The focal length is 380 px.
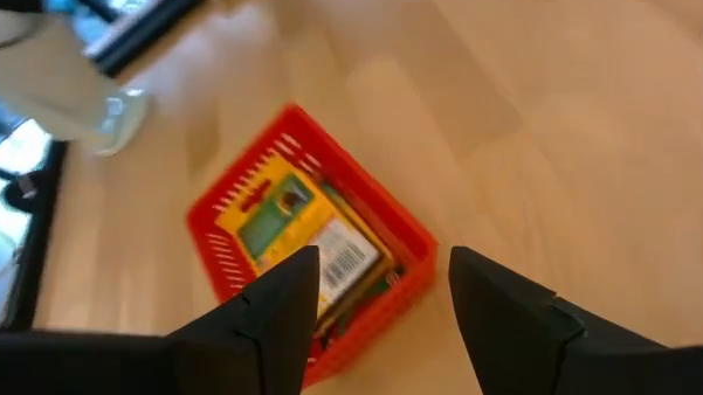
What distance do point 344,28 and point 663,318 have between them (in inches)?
12.94

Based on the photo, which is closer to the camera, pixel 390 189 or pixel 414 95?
pixel 390 189

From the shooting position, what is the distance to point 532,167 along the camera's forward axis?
0.741 feet

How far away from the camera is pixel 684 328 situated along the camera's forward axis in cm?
16.6

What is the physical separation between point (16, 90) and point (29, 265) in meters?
0.206

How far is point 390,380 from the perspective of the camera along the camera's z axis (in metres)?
0.215

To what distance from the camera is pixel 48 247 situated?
0.470 meters

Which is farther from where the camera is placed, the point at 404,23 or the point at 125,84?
the point at 125,84

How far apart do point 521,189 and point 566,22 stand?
0.126m

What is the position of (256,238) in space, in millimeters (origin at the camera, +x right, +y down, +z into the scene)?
(-65, 28, 258)

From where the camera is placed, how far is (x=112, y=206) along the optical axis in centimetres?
43.6

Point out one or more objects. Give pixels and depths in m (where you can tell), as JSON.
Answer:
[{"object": "red basket", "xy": [409, 236]}, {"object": "yellow-orange packet", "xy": [304, 236], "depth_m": 0.241}]

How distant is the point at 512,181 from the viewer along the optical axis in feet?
0.748

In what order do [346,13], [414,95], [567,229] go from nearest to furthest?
[567,229] < [414,95] < [346,13]

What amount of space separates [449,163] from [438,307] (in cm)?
9.5

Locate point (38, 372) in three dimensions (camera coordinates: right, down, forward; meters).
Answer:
(-0.030, 0.017, 0.035)

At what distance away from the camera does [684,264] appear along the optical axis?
0.175 meters

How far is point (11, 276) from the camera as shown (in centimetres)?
45.1
